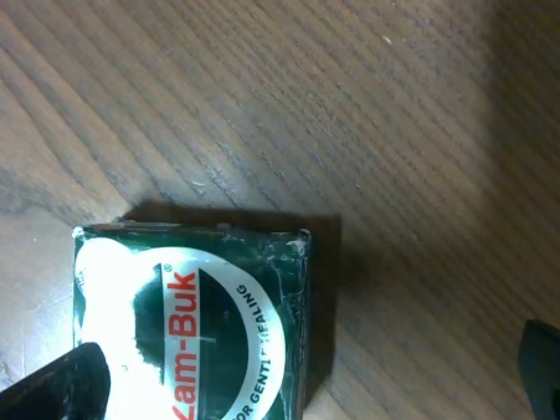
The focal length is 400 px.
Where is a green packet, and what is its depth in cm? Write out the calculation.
Location: (194, 293)
Edge pixels: (73, 334), (307, 334)
Span in pixels = 307 - 73 = 234 px
Actual span ≈ 6.2 cm
Depth = focal length · actual span / span in pixels = 400 · 6.2 / 234 = 10.6 cm
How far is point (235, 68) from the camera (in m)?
0.124
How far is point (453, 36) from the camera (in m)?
0.118
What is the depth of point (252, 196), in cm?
12.6
